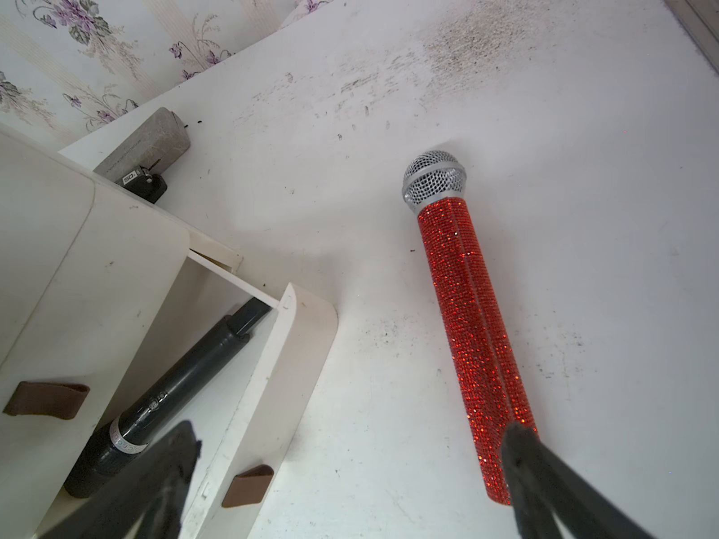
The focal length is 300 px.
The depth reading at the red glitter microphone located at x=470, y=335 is 0.206m.
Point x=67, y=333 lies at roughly 0.194m from the camera.
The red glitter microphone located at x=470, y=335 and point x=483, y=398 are 0.036m apart.
